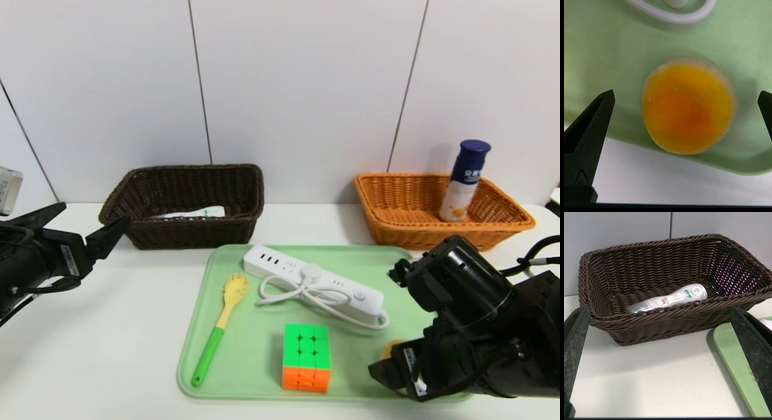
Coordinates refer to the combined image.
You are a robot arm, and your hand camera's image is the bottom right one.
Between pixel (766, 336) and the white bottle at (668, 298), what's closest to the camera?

Pixel (766, 336) is in front.

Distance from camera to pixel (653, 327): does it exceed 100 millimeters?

Yes

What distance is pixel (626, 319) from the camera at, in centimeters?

I'd say 23.8 centimeters.

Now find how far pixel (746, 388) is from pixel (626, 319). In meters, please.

Straight line: 0.194 meters.

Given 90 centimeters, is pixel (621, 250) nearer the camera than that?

Yes

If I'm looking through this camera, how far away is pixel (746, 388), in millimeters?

It's about 280 millimeters away.

